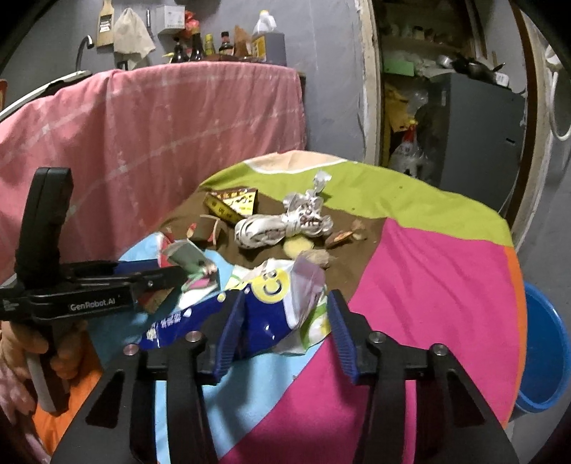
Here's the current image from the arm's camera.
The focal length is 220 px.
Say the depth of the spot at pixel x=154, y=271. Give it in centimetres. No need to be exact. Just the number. 16
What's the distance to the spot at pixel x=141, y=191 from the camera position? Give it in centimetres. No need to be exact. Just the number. 26
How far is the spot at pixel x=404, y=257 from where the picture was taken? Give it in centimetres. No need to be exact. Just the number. 19
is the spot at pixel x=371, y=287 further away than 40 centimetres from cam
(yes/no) no
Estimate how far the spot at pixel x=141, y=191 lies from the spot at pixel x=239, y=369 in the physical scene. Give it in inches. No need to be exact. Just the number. 11
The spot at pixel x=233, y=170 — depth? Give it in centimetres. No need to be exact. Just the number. 36
